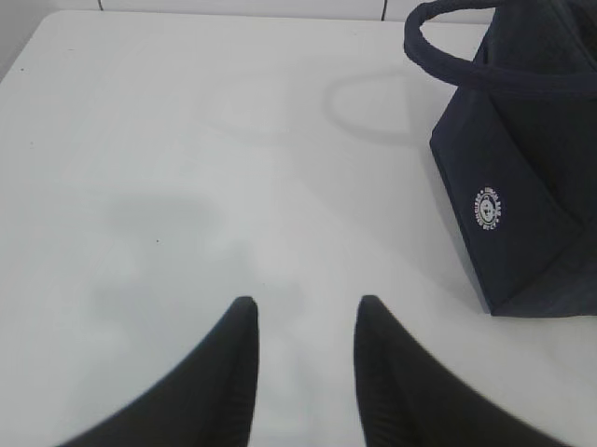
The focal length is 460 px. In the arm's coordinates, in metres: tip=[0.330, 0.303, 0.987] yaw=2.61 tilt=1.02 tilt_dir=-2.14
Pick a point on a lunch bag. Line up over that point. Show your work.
Lunch bag: pixel (522, 168)
Going straight down, the gripper lands at: (283, 445)
Error right in the picture ~ 0.119 m
Error up in the picture ~ 0.117 m
Picture right, in the arm's axes = (cos(yaw), sin(yaw)) = (cos(2.61), sin(2.61)) = (-0.862, 0.507)
Picture up, in the arm's axes = (-sin(yaw), cos(yaw)) = (-0.507, -0.862)
Move = error right * picture right + error up * picture up = 0.119 * (-0.862, 0.507) + 0.117 * (-0.507, -0.862) = (-0.162, -0.041) m
Goal = tip + move = (0.330, 0.303) + (-0.162, -0.041) = (0.168, 0.262) m
Distance to move = sqrt((-0.162)**2 + (-0.041)**2) = 0.167 m
Lined up before the move (within 0.02 m)? 0.167 >= 0.02, so no
